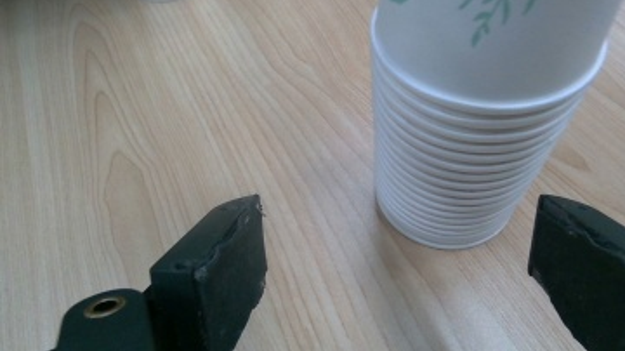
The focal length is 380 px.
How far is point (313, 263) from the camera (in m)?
0.181
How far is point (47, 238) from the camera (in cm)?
19.4
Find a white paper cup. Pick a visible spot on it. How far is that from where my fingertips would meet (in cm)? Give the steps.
Where the fingertips would meet: at (397, 219), depth ≈ 11.2 cm
White paper cup: at (507, 47), depth ≈ 8.9 cm
Ahead = object depth − fingertip depth = 8.9 − 11.2 = -2.3 cm
Right of the fingertips ≈ 2.4 cm
Down from the fingertips ≈ -4.2 cm
Straight-line distance = √(ahead² + right² + down²) = √((-2.3)² + 2.4² + (-4.2)²) = 5.4 cm
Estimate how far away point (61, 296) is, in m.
0.178
